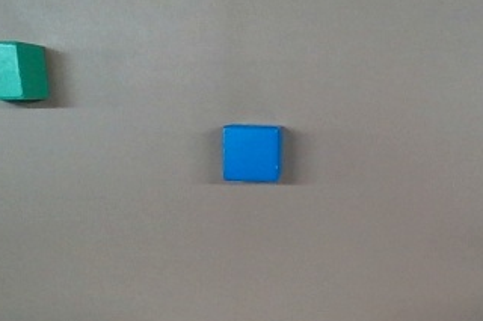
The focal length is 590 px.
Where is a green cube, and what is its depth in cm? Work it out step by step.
Position in the image: (5, 73)
Edge pixels: (6, 41), (6, 101)
Apparent size = 101 - 41 = 60 px
Actual size: about 5.1 cm
Distance from the camera = focal length * actual size / apparent size = 590 * 5.1 / 60 = 50.1 cm
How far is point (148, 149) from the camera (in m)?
0.574
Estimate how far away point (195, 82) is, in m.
0.557
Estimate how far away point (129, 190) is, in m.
0.584
